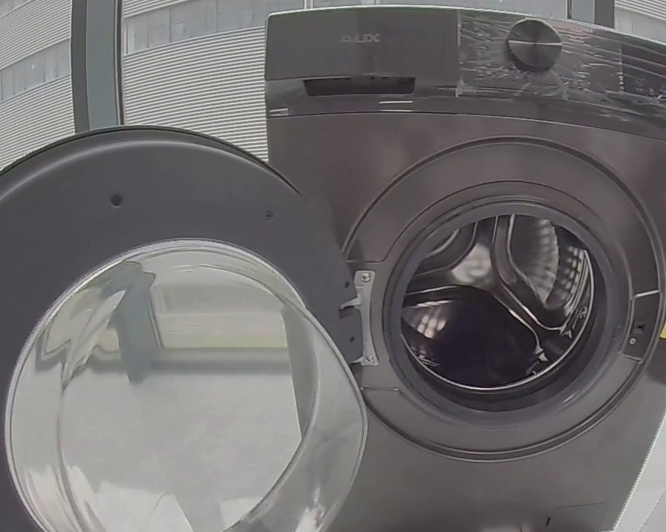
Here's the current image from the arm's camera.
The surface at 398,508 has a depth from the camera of 56.5 cm.
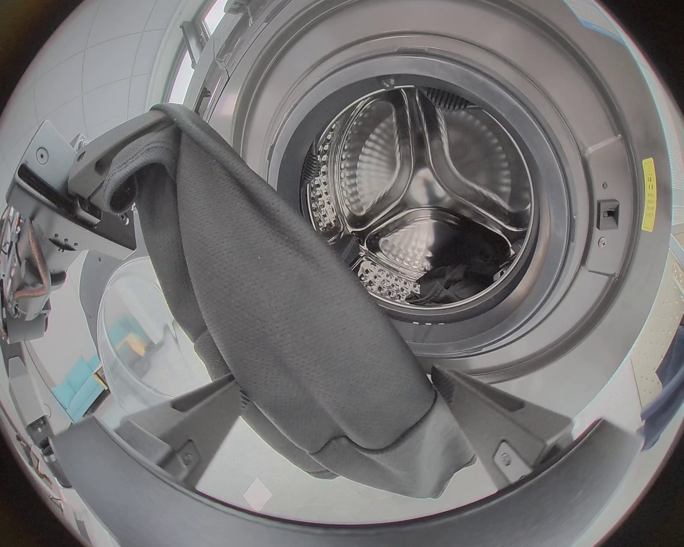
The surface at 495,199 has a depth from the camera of 29.6 cm.
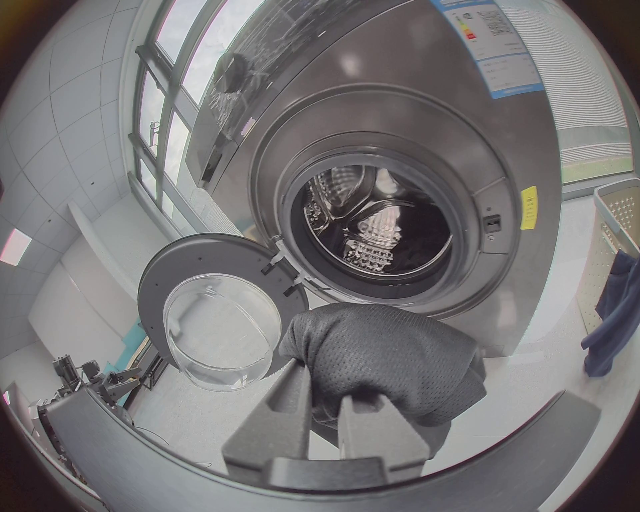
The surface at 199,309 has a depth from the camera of 32.7 cm.
